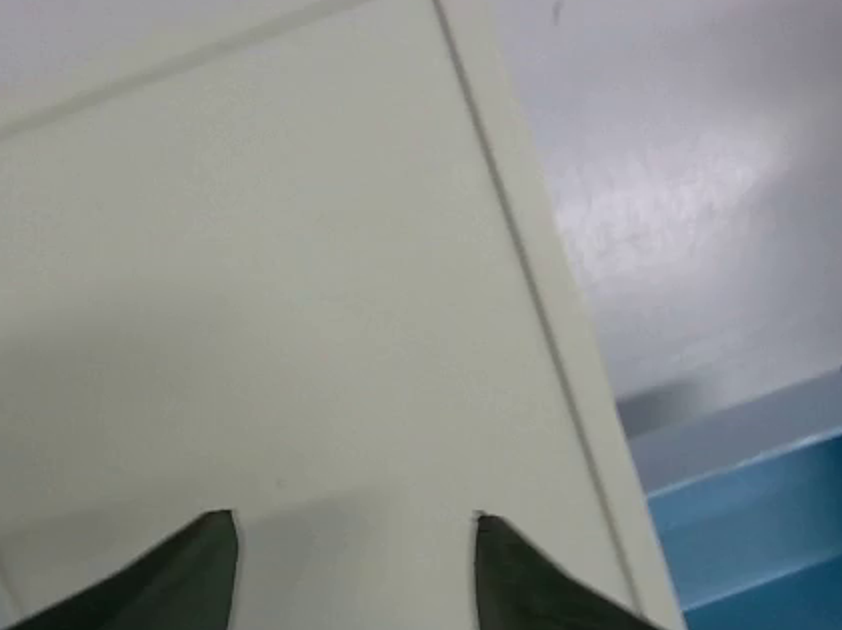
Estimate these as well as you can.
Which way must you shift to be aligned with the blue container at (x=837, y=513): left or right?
Right.
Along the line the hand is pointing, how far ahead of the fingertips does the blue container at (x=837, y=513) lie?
0.082 m.
